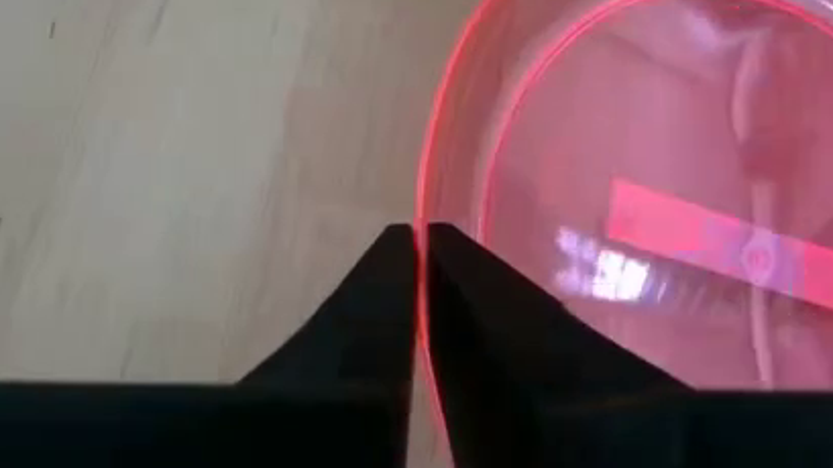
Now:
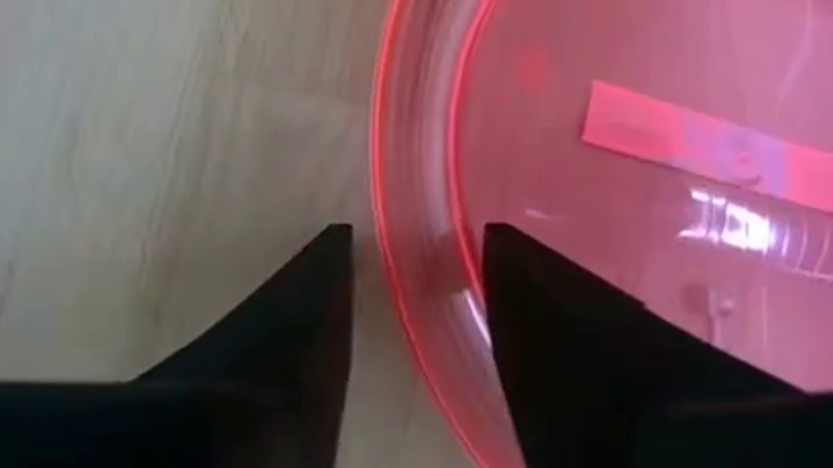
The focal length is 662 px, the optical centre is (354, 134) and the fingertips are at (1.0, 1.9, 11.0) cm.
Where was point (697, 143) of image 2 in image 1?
[712, 239]
